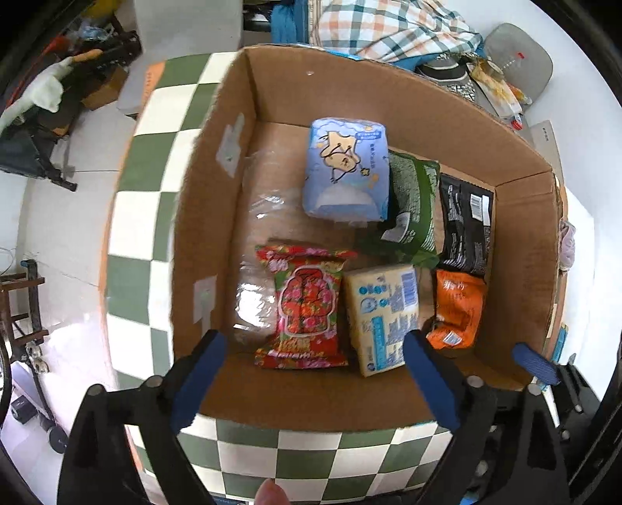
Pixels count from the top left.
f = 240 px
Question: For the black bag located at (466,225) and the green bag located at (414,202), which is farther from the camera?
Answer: The black bag is farther.

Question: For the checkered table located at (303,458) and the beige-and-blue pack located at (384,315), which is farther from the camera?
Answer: The checkered table is farther.

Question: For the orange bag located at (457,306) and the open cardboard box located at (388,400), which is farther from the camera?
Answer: The orange bag is farther.

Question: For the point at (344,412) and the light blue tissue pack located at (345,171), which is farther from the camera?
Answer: The light blue tissue pack located at (345,171) is farther.

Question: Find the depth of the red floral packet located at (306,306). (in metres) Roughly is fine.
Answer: 0.20 metres, roughly.

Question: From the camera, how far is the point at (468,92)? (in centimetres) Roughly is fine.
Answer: It's about 58 centimetres away.

